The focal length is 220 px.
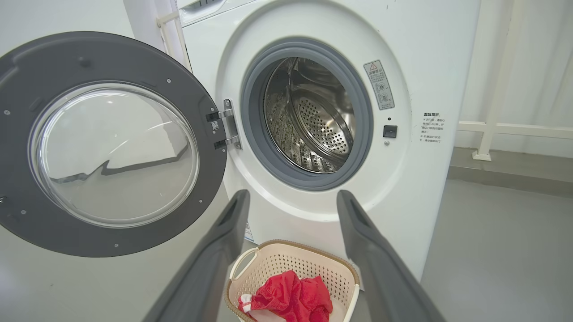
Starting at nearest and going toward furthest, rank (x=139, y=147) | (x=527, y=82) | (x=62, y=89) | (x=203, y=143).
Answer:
1. (x=62, y=89)
2. (x=139, y=147)
3. (x=203, y=143)
4. (x=527, y=82)

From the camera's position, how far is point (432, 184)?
0.361 m

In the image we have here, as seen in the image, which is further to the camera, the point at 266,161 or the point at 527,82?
the point at 527,82

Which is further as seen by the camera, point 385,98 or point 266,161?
point 266,161

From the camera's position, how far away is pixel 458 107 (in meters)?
0.303

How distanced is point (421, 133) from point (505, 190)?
0.896 m

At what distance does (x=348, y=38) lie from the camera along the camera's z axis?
0.358m

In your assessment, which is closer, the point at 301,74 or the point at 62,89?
the point at 62,89

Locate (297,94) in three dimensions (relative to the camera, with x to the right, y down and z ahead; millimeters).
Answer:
(46, -233, 800)

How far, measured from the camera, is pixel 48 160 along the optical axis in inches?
14.21

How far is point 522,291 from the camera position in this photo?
51.1 cm

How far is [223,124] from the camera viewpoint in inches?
22.36

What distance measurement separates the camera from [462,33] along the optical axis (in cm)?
26.8

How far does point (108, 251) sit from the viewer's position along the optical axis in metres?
0.460

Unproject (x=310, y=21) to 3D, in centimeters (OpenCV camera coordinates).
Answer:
(4.5, -23.7, 37.8)

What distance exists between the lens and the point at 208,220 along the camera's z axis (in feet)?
3.081

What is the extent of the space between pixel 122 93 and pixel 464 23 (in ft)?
1.802

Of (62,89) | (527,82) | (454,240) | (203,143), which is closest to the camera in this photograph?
(62,89)

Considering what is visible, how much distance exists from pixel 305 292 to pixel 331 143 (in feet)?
1.648

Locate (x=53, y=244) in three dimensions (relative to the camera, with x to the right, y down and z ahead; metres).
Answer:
(-0.429, 0.159, 0.387)

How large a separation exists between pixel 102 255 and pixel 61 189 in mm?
171

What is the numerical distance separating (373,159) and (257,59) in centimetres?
31.6

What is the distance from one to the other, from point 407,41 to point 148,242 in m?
0.644
